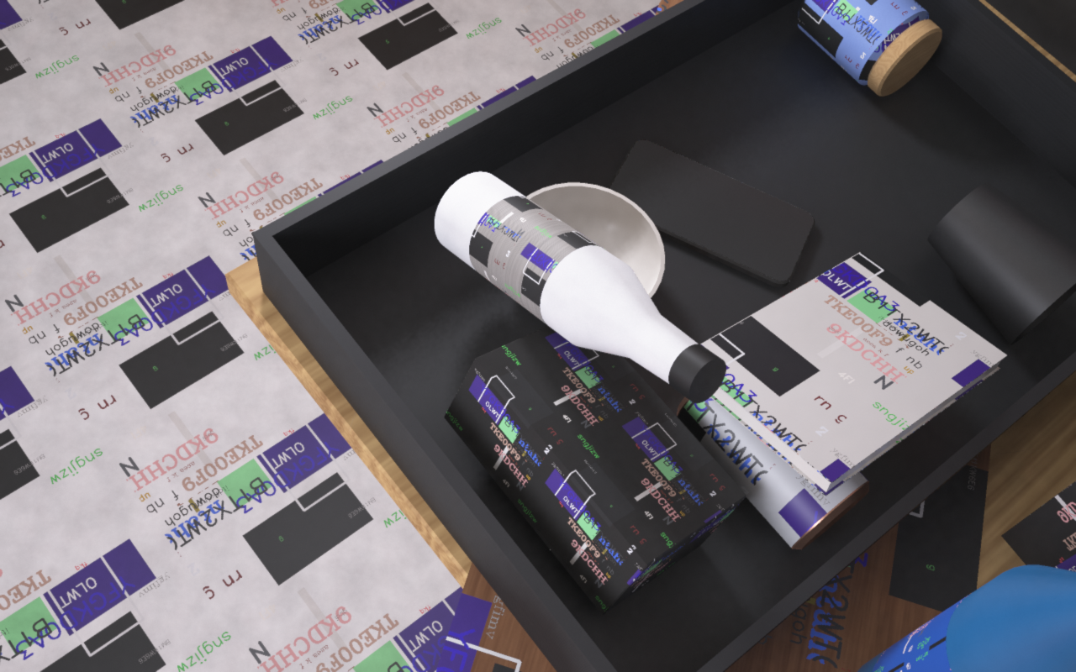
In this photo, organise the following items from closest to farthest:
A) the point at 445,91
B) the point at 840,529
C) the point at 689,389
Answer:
the point at 689,389
the point at 840,529
the point at 445,91

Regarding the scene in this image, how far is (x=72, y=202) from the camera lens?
6.372 feet

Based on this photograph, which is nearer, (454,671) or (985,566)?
(454,671)

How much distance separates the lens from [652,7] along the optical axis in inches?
90.96

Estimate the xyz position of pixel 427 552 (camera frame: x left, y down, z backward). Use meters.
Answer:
(0.164, 0.321, -1.721)

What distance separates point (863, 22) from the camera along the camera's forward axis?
3.059 ft

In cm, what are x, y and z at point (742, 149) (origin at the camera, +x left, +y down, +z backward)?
(-16.5, -15.0, -93.8)

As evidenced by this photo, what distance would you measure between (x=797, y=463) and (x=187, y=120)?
1620 millimetres

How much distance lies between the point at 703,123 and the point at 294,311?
375 millimetres

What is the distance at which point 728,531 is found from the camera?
77.7 centimetres

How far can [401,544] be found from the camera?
1.722 meters

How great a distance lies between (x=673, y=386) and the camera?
670 mm

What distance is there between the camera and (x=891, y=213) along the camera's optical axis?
92.3cm

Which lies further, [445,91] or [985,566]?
[445,91]

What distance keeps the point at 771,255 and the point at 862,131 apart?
0.164 m

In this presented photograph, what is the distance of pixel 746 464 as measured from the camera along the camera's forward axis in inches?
29.48

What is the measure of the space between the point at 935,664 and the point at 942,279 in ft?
1.225

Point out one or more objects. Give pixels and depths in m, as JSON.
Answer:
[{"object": "jar", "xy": [872, 38], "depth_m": 0.930}]
